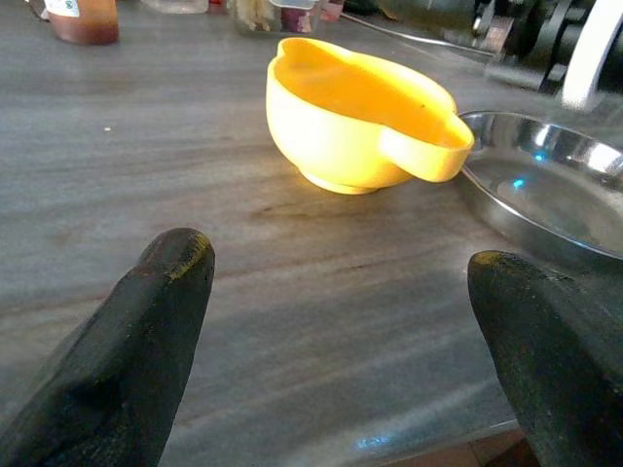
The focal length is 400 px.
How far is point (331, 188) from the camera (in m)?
0.23
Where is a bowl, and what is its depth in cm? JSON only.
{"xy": [360, 121], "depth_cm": 17.4}
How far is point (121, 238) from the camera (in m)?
0.17
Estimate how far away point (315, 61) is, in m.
0.25
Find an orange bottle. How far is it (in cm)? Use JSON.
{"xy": [81, 21], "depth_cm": 31.2}
